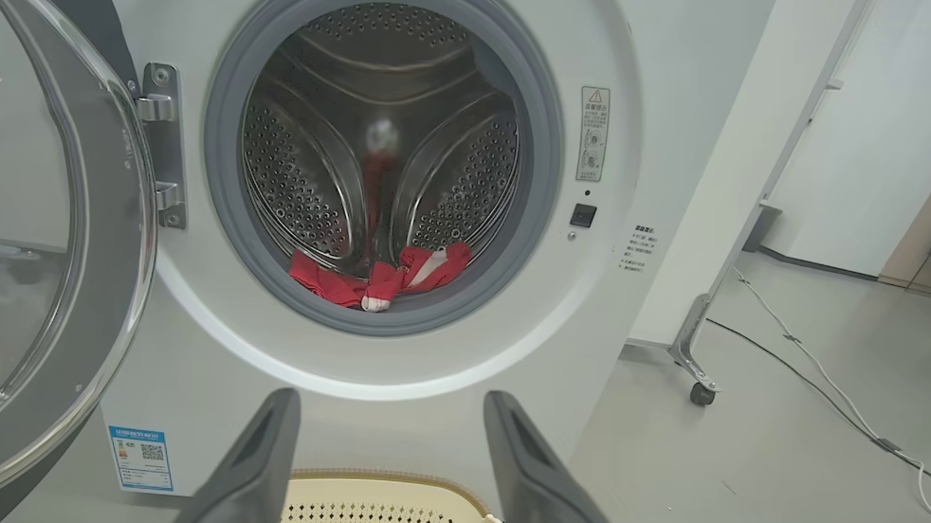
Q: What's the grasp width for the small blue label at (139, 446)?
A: Around 6.6 cm.
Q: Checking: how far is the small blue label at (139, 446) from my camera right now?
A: Around 55.1 cm.
